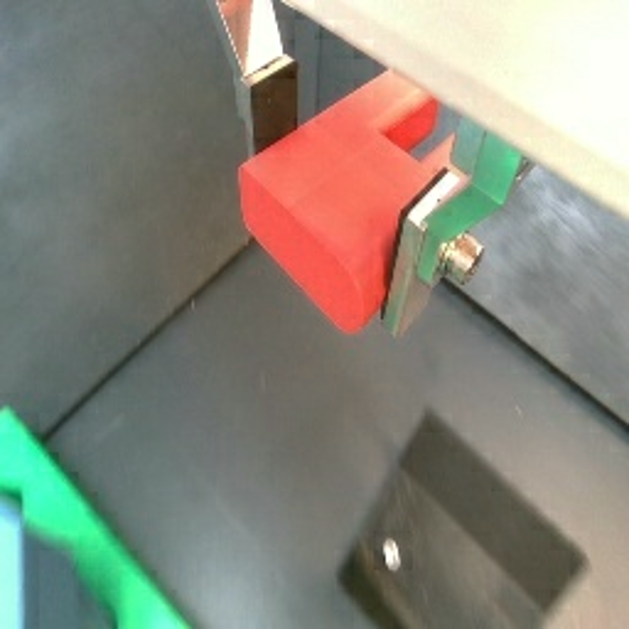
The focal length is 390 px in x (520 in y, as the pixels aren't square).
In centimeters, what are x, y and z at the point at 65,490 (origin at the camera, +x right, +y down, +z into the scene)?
(-14.4, 7.8, 22.7)

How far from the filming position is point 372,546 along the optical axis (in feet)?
0.867

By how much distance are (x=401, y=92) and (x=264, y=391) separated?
20.2 cm

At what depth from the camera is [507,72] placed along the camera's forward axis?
63mm

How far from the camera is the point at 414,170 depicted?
15.1cm

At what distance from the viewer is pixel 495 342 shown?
1.164ft

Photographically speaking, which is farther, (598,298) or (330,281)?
(598,298)

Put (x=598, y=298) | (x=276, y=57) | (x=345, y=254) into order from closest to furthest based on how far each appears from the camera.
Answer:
(x=345, y=254) < (x=276, y=57) < (x=598, y=298)

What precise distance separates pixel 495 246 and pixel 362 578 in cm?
25.5

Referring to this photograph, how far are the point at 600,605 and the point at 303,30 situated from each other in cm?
45.3

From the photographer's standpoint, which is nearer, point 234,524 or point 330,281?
point 330,281

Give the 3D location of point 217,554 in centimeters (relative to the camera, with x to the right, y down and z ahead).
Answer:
(-6.2, 12.2, 26.3)

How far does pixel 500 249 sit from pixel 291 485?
0.803 ft

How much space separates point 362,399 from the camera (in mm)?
321

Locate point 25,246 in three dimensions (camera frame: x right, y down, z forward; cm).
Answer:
(-20.0, -3.7, 27.1)

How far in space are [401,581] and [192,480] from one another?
0.156m

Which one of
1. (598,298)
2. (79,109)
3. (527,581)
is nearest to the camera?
(527,581)

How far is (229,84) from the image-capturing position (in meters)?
0.358

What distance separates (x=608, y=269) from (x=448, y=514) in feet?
0.682

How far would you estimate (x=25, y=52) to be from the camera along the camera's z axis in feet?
0.873

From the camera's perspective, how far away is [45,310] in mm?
280

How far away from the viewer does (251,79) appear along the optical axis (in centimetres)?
14.4

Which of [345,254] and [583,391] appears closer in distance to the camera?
[345,254]
